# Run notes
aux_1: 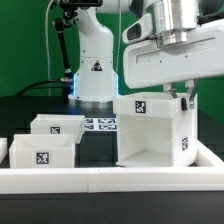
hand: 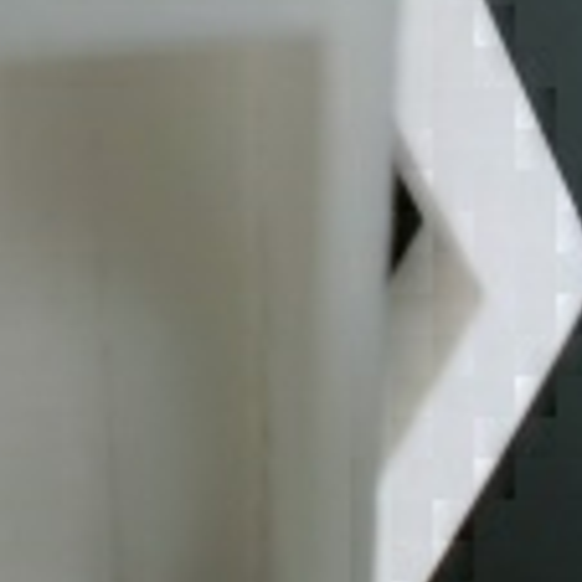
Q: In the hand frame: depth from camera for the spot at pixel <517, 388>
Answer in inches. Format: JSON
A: {"value_in": 7.2}
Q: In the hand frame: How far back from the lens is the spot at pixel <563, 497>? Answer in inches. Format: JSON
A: {"value_in": 8.9}
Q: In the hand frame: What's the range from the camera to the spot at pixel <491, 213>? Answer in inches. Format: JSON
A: {"value_in": 6.8}
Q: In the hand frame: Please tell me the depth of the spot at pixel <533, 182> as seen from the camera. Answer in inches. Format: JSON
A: {"value_in": 6.9}
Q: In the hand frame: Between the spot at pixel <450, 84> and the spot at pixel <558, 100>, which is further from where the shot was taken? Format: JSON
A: {"value": "spot at pixel <558, 100>"}
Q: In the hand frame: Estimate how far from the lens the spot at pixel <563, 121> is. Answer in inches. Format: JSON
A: {"value_in": 8.0}
